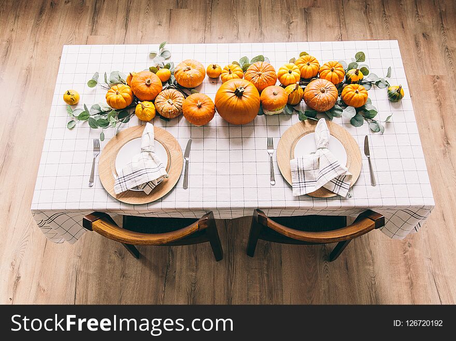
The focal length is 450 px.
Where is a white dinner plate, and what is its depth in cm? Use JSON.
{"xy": [312, 147], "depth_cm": 177.3}
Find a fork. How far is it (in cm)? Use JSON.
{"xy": [93, 162], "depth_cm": 176.1}
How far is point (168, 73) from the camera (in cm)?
186.8
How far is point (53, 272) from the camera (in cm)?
231.0
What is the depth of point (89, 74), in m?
1.96
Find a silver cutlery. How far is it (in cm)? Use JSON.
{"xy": [370, 162], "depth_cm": 174.6}
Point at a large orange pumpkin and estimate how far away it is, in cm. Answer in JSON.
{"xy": [238, 101], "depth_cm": 170.0}
